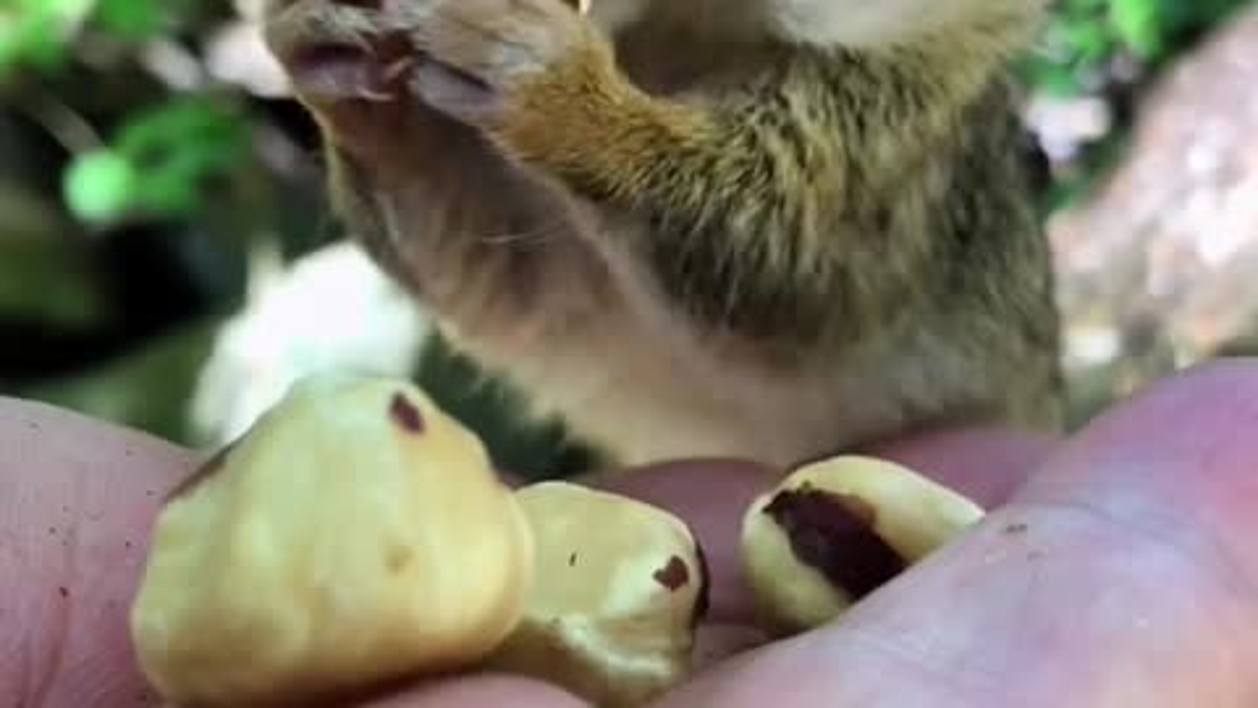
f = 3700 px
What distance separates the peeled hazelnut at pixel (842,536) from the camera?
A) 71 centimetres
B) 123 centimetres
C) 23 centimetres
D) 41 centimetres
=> C) 23 centimetres
